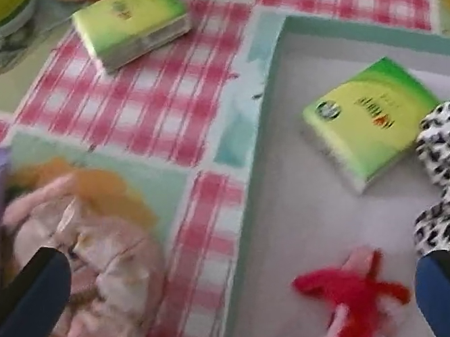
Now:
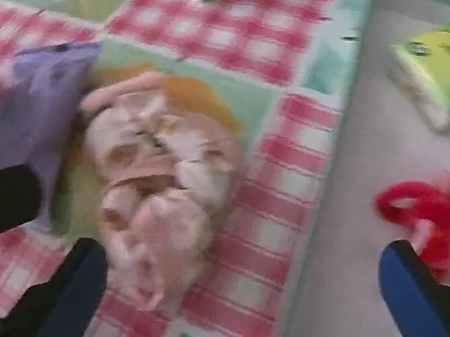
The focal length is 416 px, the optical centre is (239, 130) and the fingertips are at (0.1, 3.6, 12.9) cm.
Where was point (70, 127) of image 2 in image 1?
out of view
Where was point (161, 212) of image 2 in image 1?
[90, 329]
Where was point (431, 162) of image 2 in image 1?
[352, 228]
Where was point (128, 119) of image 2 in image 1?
[46, 235]
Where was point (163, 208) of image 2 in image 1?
[91, 324]
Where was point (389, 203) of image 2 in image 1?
[305, 289]
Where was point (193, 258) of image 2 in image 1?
out of view
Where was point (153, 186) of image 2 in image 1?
[79, 300]
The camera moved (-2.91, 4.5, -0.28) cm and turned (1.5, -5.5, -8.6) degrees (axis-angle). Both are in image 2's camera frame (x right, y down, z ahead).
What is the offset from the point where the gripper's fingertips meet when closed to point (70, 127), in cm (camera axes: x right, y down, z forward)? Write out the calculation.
Match in image 1: out of view, so can't triangulate
Depth ≈ 20.4 cm
Right of the camera ≈ -8.8 cm
Down from the camera ≈ -0.1 cm
From the fingertips = (right, down, depth) - fingertips = (-8.8, -0.1, 20.4) - (0.1, 3.6, 12.9) = (-8.9, -3.7, 7.5) cm
Between the fingers? no
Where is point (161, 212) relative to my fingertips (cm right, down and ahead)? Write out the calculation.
Match in image 1: (90, 329)
Lens distortion: too large to triangulate
Depth ≈ 15.6 cm
Right of the camera = (x - centre x) × depth / focal length = (161 - 239) × 15.6 / 416 = -2.9 cm
Down from the camera = (y - centre y) × depth / focal length = (212 - 130) × 15.6 / 416 = 3.1 cm
From the fingertips = (right, down, depth) - fingertips = (-2.9, 3.1, 15.6) - (0.1, 3.6, 12.9) = (-3.0, -0.5, 2.7) cm
Between the fingers? no
